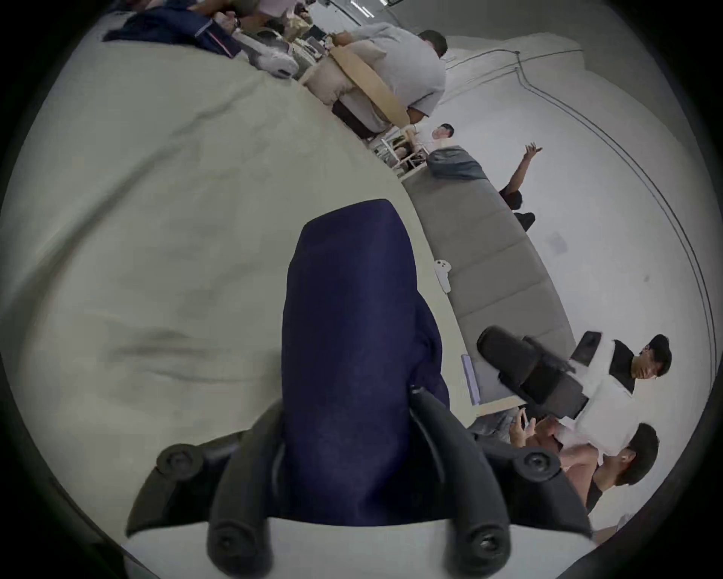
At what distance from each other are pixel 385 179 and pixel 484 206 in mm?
417

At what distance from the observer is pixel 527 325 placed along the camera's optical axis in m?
0.553

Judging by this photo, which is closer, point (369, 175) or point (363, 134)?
point (369, 175)

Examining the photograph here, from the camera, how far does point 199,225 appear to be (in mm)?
141

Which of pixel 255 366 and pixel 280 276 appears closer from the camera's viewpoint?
pixel 255 366

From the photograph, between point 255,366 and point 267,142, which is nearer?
point 255,366

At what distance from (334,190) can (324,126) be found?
1.051 feet

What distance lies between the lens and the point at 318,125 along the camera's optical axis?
45.2cm

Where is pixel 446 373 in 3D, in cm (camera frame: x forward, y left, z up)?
(45.3, -19.7, -19.5)

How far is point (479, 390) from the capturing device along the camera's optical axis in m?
0.598

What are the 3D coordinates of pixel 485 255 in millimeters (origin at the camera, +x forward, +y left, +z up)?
(698, -457, 127)

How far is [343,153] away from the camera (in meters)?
0.494

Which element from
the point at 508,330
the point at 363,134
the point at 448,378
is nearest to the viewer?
the point at 448,378

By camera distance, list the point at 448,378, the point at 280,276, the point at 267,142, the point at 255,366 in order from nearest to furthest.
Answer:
the point at 255,366 → the point at 280,276 → the point at 267,142 → the point at 448,378

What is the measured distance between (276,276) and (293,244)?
0.171 ft

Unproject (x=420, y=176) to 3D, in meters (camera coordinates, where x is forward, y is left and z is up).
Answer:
(0.986, -0.306, 0.592)

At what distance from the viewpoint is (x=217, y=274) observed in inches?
5.68

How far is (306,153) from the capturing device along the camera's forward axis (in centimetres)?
33.4

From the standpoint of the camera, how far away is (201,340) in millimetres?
117

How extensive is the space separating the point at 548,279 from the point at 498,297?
0.195 meters

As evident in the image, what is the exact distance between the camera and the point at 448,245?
80.9 centimetres

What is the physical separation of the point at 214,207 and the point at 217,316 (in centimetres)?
10.2

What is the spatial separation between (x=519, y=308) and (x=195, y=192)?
0.818 m
